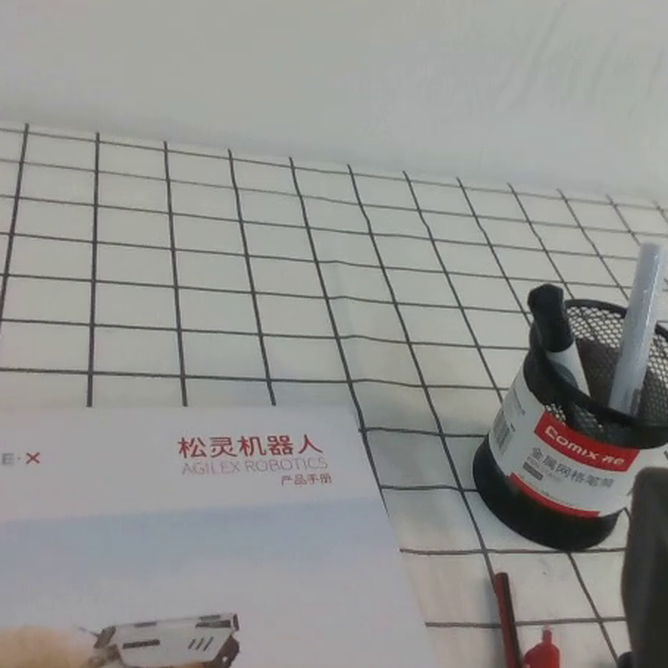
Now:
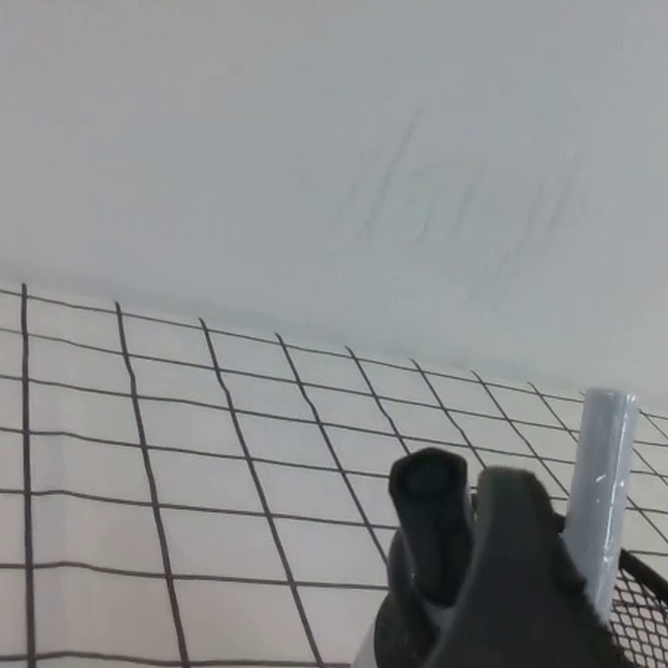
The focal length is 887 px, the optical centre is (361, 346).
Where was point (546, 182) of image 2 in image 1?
[664, 47]
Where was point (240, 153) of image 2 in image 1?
[430, 55]
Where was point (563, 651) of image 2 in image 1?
on the gripper
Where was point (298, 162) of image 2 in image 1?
[471, 56]
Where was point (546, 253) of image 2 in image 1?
[665, 101]
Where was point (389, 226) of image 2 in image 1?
[539, 94]
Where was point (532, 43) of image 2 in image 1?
out of view
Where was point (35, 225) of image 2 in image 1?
[297, 119]
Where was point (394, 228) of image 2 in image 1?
[543, 95]
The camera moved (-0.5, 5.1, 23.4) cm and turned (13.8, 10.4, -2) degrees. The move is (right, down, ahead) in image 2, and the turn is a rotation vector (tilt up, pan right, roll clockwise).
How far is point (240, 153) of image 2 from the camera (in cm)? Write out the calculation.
Same point in image 1: (430, 55)
Lens distortion: small
Corrected for the turn = (430, 55) rotated by (-13.8, -10.4, 2) degrees = (274, 278)
Shift in y = 278 - 153 = 125 px
Pixels from centre = 278 - 346 = -68 px
Depth = (focal length * move down - pixels from centre * move ahead) / shift = (887 * 5.1 - (-68) * 23.4) / 125 = (4523.7 - (-1591.2)) / 125 = 6114.9 / 125 = 48.9 cm
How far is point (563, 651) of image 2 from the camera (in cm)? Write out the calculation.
Same point in image 1: it moves with the camera, so can't triangulate
Depth ~ 7.1 cm
